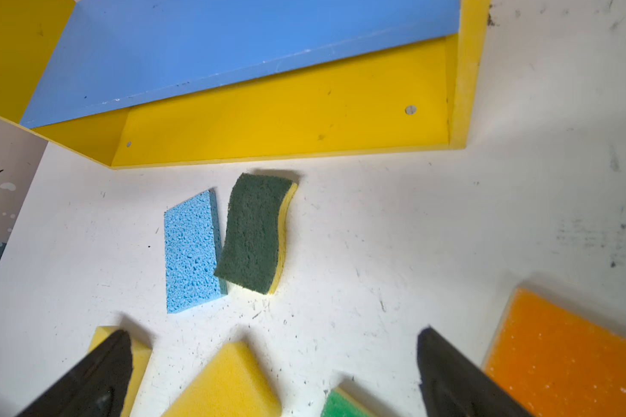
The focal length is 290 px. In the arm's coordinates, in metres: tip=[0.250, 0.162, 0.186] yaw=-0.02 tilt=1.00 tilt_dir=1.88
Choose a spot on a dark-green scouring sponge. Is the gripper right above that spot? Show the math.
Dark-green scouring sponge: pixel (251, 260)
Spot straight below the gripper: (372, 339)
Gap right in the image ≈ -0.103 m
Gap up in the image ≈ 0.064 m
Image right, in the arm's axes = (cos(yaw), sin(yaw)) = (cos(-0.02), sin(-0.02)) = (1.000, -0.020)
Image up, in the arm's axes = (-sin(yaw), cos(yaw)) = (0.020, 1.000)
Move = gap right × image right + gap up × image up = -0.103 × (1.000, -0.020) + 0.064 × (0.020, 1.000) = (-0.102, 0.066) m
New position = tip + move = (0.250, 0.162) + (-0.102, 0.066) = (0.148, 0.228) m
Distance to move = √((-0.102)² + 0.066²) = 0.121 m
Lined up (within 0.02 m)? 0.121 ≥ 0.02, so no
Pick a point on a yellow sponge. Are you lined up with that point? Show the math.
Yellow sponge: pixel (229, 406)
Spot straight below the gripper: (372, 339)
Gap right in the image ≈ -0.120 m
Gap up in the image ≈ -0.049 m
Image right, in the arm's axes = (cos(yaw), sin(yaw)) = (cos(-0.02), sin(-0.02)) = (1.000, -0.020)
Image up, in the arm's axes = (-sin(yaw), cos(yaw)) = (0.020, 1.000)
Move = gap right × image right + gap up × image up = -0.120 × (1.000, -0.020) + (-0.049) × (0.020, 1.000) = (-0.121, -0.047) m
New position = tip + move = (0.250, 0.162) + (-0.121, -0.047) = (0.129, 0.115) m
Distance to move = √((-0.121)² + (-0.047)²) = 0.130 m
Lined up (within 0.02 m)? 0.130 ≥ 0.02, so no
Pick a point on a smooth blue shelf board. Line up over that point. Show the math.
Smooth blue shelf board: pixel (257, 1)
Spot straight below the gripper: (372, 339)
Gap right in the image ≈ -0.030 m
Gap up in the image ≈ 0.218 m
Image right, in the arm's axes = (cos(yaw), sin(yaw)) = (cos(-0.02), sin(-0.02)) = (1.000, -0.020)
Image up, in the arm's axes = (-sin(yaw), cos(yaw)) = (0.020, 1.000)
Move = gap right × image right + gap up × image up = -0.030 × (1.000, -0.020) + 0.218 × (0.020, 1.000) = (-0.026, 0.219) m
New position = tip + move = (0.250, 0.162) + (-0.026, 0.219) = (0.224, 0.381) m
Distance to move = √((-0.026)² + 0.219²) = 0.221 m
Lined up before moving (within 0.02 m)? 0.221 ≥ 0.02, so no
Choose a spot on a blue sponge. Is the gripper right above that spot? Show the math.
Blue sponge: pixel (191, 220)
Spot straight below the gripper: (372, 339)
Gap right in the image ≈ -0.194 m
Gap up in the image ≈ 0.117 m
Image right, in the arm's axes = (cos(yaw), sin(yaw)) = (cos(-0.02), sin(-0.02)) = (1.000, -0.020)
Image up, in the arm's axes = (-sin(yaw), cos(yaw)) = (0.020, 1.000)
Move = gap right × image right + gap up × image up = -0.194 × (1.000, -0.020) + 0.117 × (0.020, 1.000) = (-0.192, 0.121) m
New position = tip + move = (0.250, 0.162) + (-0.192, 0.121) = (0.058, 0.283) m
Distance to move = √((-0.192)² + 0.121²) = 0.227 m
Lined up (within 0.02 m)? 0.227 ≥ 0.02, so no
